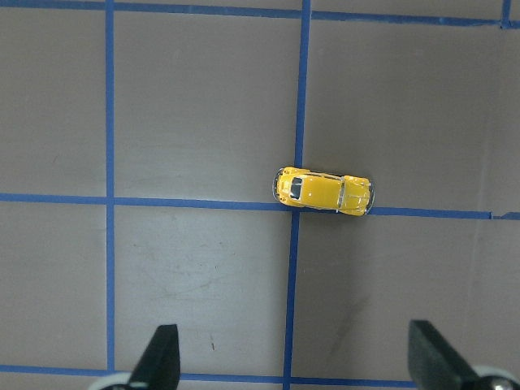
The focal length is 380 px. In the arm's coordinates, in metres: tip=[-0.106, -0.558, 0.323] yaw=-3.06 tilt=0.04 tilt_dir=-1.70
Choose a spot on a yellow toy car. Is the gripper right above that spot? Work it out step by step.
Yellow toy car: pixel (298, 187)
Going straight down, the gripper lands at: (271, 222)
Gap right in the image ≈ 0.033 m
Gap up in the image ≈ 0.046 m
Image right, in the arm's axes = (cos(yaw), sin(yaw)) = (cos(-3.06), sin(-3.06)) = (-0.997, -0.082)
Image up, in the arm's axes = (-sin(yaw), cos(yaw)) = (0.082, -0.997)
Move = gap right × image right + gap up × image up = 0.033 × (-0.997, -0.082) + 0.046 × (0.082, -0.997) = (-0.029, -0.049) m
Target = tip + move = (-0.106, -0.558) + (-0.029, -0.049) = (-0.135, -0.607) m
Length of the move = √((-0.029)² + (-0.049)²) = 0.057 m
Lined up (within 0.02 m)? 0.057 ≥ 0.02, so no
